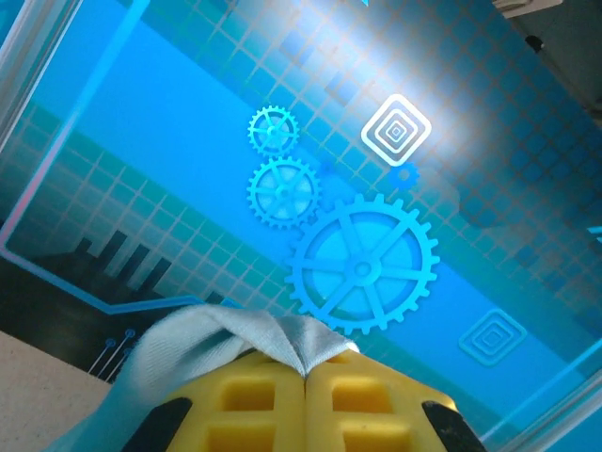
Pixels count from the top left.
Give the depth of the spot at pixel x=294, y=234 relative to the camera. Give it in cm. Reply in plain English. Maybe 63.9 cm.
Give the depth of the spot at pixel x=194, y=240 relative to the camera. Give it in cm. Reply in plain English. Close to 62.7 cm.
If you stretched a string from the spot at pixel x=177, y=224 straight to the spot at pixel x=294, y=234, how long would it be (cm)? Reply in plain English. 19.9 cm
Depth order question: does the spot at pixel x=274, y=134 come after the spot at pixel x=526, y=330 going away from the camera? no
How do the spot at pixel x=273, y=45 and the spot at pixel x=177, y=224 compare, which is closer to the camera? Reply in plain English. The spot at pixel x=273, y=45, I think.
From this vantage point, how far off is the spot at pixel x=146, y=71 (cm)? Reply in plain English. It's about 52.6 cm away.
